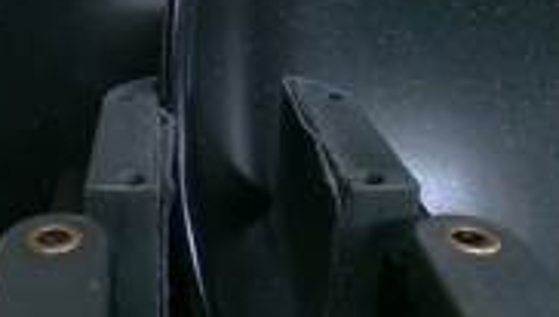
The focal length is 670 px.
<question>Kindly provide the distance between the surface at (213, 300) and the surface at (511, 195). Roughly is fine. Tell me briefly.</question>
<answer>Estimated: 10 centimetres.</answer>
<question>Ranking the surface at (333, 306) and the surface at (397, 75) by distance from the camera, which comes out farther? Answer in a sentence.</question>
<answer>I'd go with the surface at (397, 75).</answer>
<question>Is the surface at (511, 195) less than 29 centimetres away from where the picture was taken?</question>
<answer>yep</answer>
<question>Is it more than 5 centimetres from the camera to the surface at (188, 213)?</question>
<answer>yep</answer>
